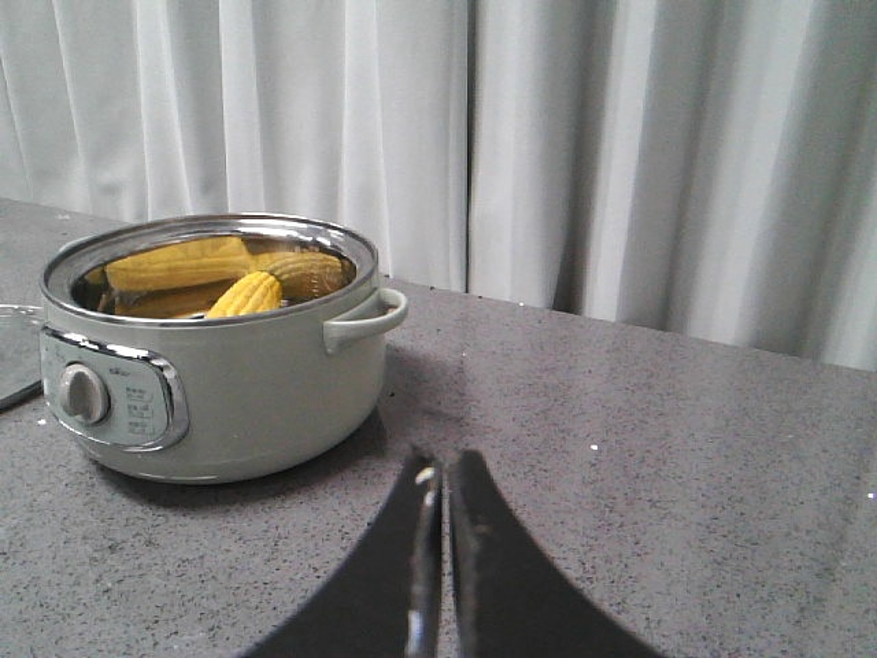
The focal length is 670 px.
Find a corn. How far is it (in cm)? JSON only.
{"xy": [208, 259], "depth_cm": 60.8}
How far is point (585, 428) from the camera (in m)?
0.552
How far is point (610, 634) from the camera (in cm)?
6.6
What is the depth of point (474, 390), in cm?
60.7
